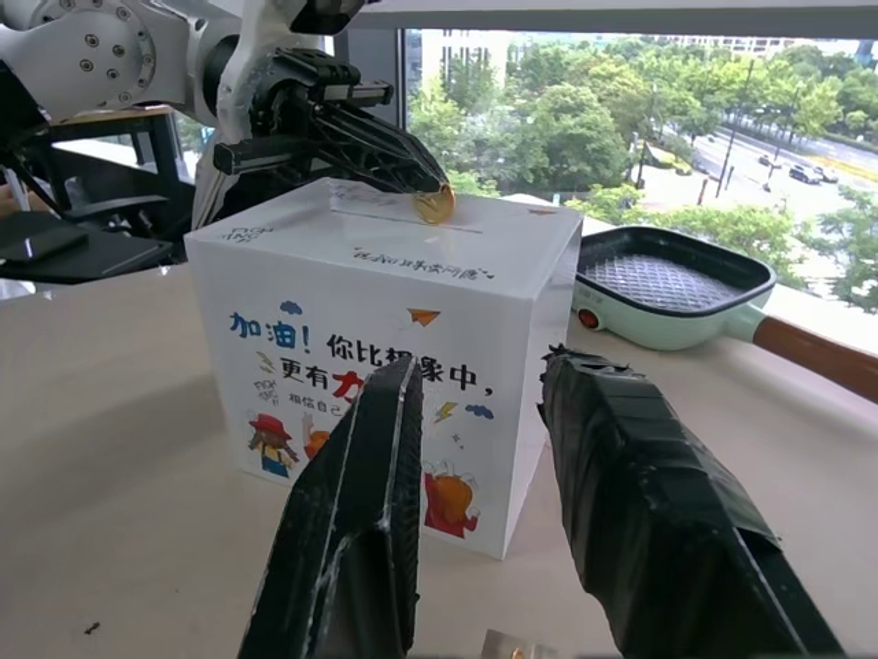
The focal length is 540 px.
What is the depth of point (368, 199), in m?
0.273
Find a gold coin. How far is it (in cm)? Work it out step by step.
Pixel: (434, 206)
Endpoints: (418, 214), (454, 198)
Size in pixels = √((454 - 418)² + (214 - 198)²) = 39 px
Actual size ≈ 1.9 cm
Depth = focal length · actual size / size in pixels = 540 · 1.9 / 39 = 26.3 cm
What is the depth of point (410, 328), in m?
0.209
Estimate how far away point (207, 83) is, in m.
0.278
